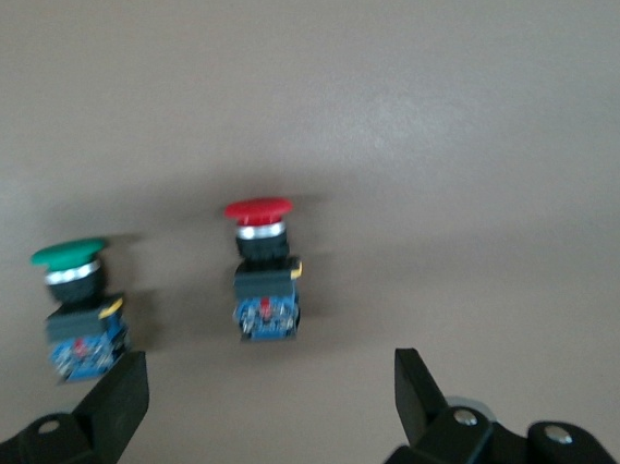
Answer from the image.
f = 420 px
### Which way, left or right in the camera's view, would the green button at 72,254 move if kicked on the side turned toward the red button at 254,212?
Left

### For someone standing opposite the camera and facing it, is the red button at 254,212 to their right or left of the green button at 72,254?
Left

